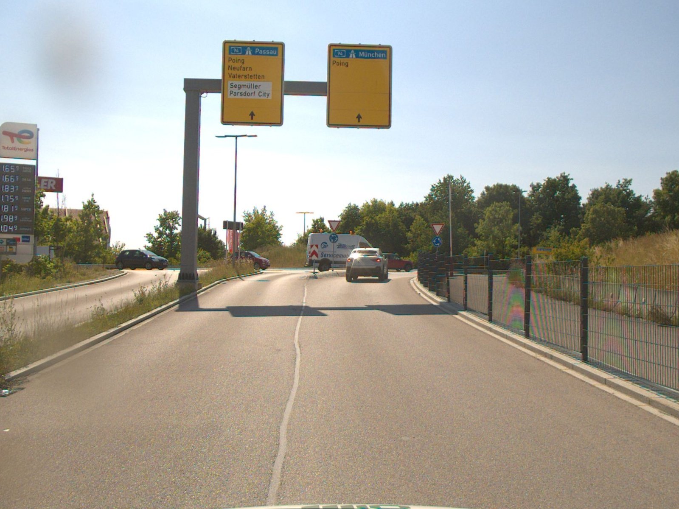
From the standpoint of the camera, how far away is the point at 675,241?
26.2 metres

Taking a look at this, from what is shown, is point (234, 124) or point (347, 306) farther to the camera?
point (234, 124)

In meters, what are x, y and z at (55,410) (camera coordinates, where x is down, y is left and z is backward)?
(1.49, 2.84, -6.78)

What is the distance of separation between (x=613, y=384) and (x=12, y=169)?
2508 cm

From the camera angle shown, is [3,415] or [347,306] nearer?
[3,415]

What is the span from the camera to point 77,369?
9.30 meters

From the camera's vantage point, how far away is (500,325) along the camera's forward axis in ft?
44.2

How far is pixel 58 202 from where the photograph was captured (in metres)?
36.8

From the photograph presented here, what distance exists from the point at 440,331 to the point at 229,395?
21.7 ft

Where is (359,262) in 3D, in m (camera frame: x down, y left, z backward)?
(0.37, -0.93, -32.47)

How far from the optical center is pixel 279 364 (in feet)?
31.0

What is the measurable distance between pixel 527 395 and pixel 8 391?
19.2 feet

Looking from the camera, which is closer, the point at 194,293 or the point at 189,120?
the point at 194,293

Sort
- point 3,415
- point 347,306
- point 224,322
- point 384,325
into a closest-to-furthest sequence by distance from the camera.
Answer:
point 3,415
point 384,325
point 224,322
point 347,306

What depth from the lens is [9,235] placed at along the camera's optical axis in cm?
2663

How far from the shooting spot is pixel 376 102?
25.5m

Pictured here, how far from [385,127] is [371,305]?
8.84 m

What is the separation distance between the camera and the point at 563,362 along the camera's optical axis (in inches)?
380

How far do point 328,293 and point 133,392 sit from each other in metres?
16.5

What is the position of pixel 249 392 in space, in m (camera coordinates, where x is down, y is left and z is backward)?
(1.46, 1.00, -7.59)

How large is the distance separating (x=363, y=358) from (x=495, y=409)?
3.30m

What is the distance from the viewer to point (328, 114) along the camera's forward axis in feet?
83.3

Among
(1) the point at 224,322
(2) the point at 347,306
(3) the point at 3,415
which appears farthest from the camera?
(2) the point at 347,306
